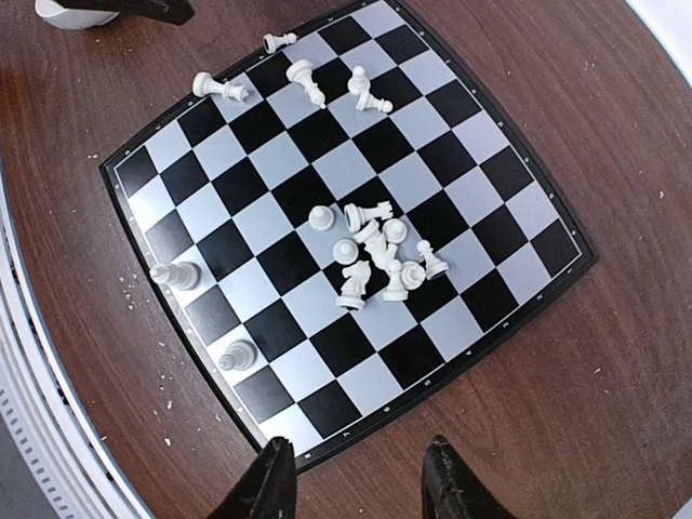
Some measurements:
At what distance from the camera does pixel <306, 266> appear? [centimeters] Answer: 23.3 cm, roughly.
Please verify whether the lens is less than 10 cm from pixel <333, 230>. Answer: No.
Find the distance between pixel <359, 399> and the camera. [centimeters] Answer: About 22.6 cm.
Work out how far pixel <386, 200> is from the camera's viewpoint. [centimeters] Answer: Somewhere near 23.6 cm.
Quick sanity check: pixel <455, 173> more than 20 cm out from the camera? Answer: Yes.
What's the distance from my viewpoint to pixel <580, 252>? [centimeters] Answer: Around 23.2 cm.
